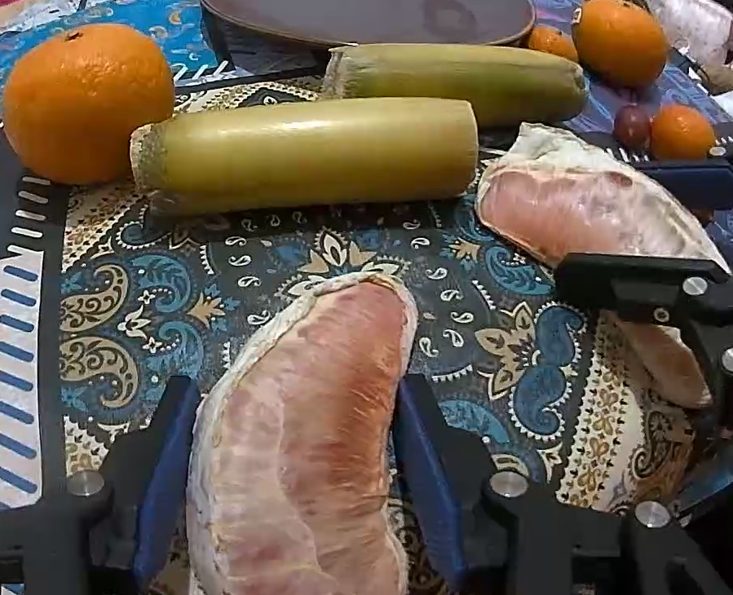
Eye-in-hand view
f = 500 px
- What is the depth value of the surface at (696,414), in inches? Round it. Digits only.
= 5
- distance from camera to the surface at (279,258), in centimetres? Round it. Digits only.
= 15
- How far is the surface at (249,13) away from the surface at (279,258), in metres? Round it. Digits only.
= 0.16
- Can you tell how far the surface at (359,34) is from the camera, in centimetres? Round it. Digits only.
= 23
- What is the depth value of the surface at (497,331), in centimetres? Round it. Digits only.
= 14
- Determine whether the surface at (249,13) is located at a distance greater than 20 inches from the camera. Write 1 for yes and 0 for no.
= 0
